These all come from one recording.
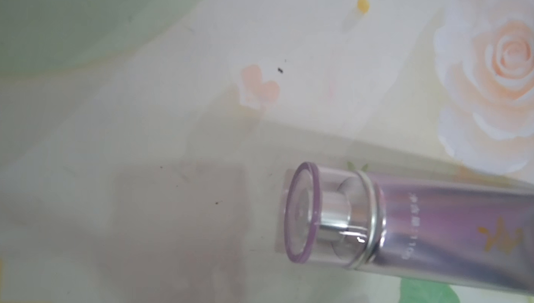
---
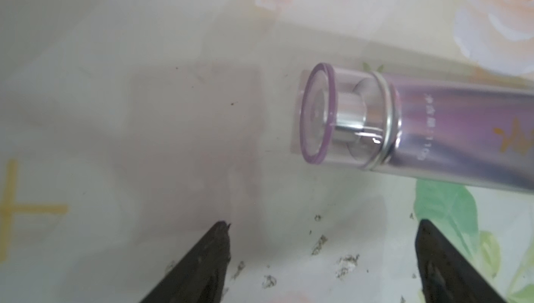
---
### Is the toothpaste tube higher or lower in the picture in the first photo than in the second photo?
lower

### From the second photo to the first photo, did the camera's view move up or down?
up

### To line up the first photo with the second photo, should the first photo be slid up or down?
up

